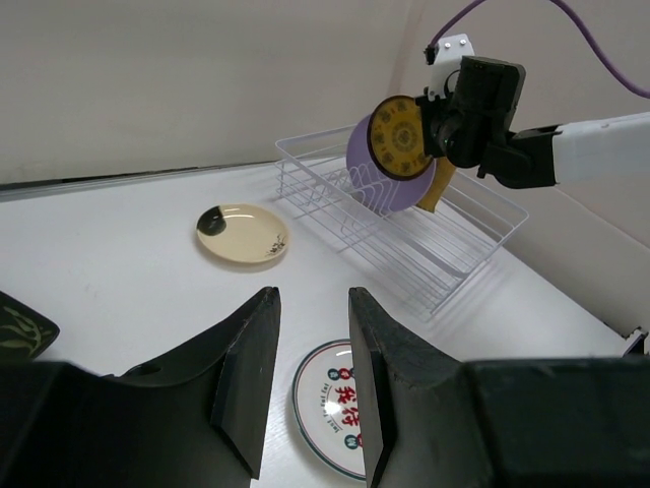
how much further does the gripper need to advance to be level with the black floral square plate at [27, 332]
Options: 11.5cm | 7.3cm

11.5cm

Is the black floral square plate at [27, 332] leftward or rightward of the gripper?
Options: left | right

left

